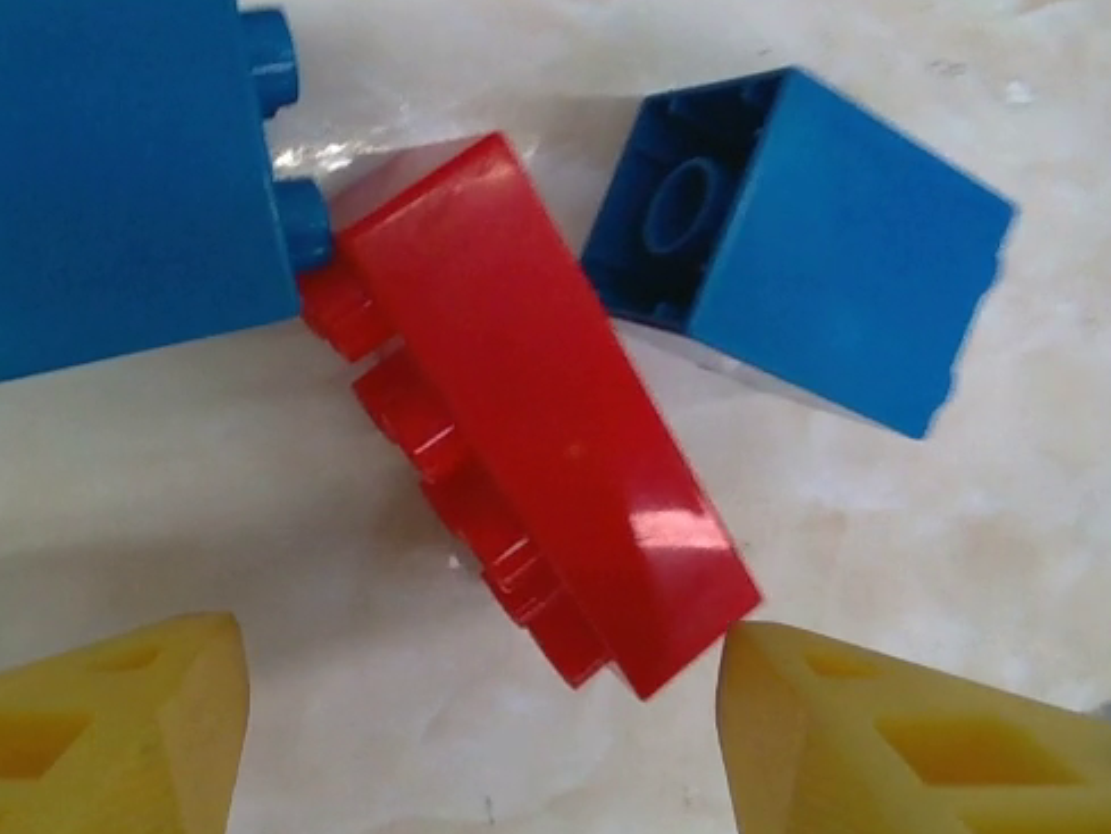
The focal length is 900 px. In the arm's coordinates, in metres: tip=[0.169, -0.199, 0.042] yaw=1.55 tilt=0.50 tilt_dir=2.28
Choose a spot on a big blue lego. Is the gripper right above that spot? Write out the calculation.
Big blue lego: at (26, 171)
Going straight down, the gripper lands at: (399, 560)
Offset right in the image ≈ -0.041 m
Offset up in the image ≈ 0.049 m
Image right, in the arm's axes = (cos(yaw), sin(yaw)) = (cos(1.55), sin(1.55)) = (0.021, 1.000)
Image up, in the arm's axes = (-sin(yaw), cos(yaw)) = (-1.000, 0.021)
Move = offset right × image right + offset up × image up = -0.041 × (0.021, 1.000) + 0.049 × (-1.000, 0.021) = (-0.050, -0.040) m
New position = tip + move = (0.169, -0.199) + (-0.050, -0.040) = (0.119, -0.239) m
Distance to move = √((-0.050)² + (-0.040)²) = 0.064 m
Lined up (within 0.02 m)? 0.064 ≥ 0.02, so no
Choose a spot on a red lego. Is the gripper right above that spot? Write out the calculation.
Red lego: at (537, 432)
Going straight down, the gripper lands at: (399, 560)
Offset right in the image ≈ 0.005 m
Offset up in the image ≈ 0.024 m
Image right, in the arm's axes = (cos(yaw), sin(yaw)) = (cos(1.55), sin(1.55)) = (0.021, 1.000)
Image up, in the arm's axes = (-sin(yaw), cos(yaw)) = (-1.000, 0.021)
Move = offset right × image right + offset up × image up = 0.005 × (0.021, 1.000) + 0.024 × (-1.000, 0.021) = (-0.024, 0.006) m
New position = tip + move = (0.169, -0.199) + (-0.024, 0.006) = (0.145, -0.193) m
Distance to move = √((-0.024)² + 0.006²) = 0.025 m
Lined up (within 0.02 m)? 0.025 ≥ 0.02, so no
